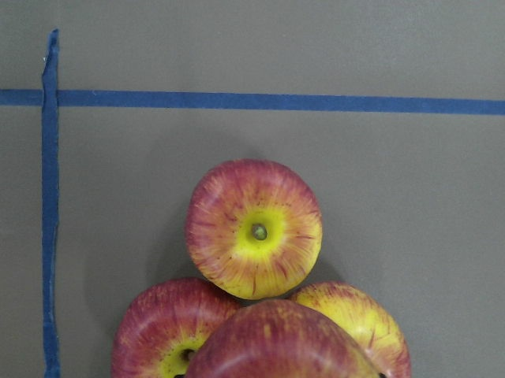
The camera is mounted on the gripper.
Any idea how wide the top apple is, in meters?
About 0.062m
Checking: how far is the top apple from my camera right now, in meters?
About 0.164m
